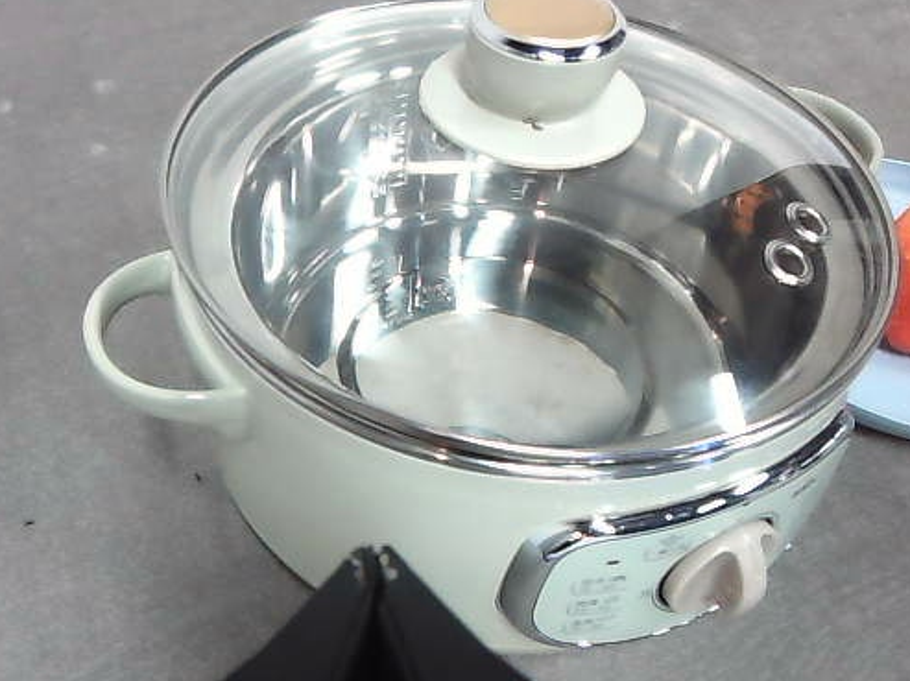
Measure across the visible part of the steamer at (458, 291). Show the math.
Actual size ≈ 23.3 cm
Endpoints: (165, 158), (838, 463)
Size in pixels = √((838 − 165)² + (463 − 158)²) = 739 px
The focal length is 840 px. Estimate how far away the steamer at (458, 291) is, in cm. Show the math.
Distance from the camera = focal length × actual size / size in pixels = 840 × 23.3 / 739 = 26.5 cm
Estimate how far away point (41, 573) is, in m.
0.350
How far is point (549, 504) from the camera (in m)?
0.225
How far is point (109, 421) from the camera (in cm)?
39.7
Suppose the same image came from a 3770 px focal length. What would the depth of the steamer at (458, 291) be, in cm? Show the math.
Distance from the camera = focal length × actual size / size in pixels = 3770 × 23.3 / 739 = 118.9 cm
